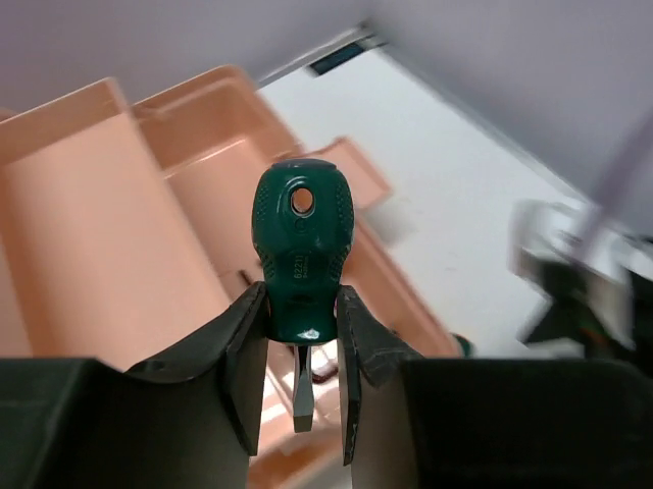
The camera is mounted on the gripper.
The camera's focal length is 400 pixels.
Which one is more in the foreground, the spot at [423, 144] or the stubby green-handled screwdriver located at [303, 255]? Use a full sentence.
Comparing how far the spot at [423, 144] and the stubby green-handled screwdriver located at [303, 255] are from the camera, the nearer is the stubby green-handled screwdriver located at [303, 255].
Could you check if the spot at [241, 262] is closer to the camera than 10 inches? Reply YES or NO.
NO
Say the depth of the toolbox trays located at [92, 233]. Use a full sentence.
The toolbox trays located at [92, 233] sits 13.7 inches from the camera.
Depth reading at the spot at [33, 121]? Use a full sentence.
The depth of the spot at [33, 121] is 14.9 inches.
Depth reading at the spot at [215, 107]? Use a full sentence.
The spot at [215, 107] appears at a camera distance of 19.8 inches.
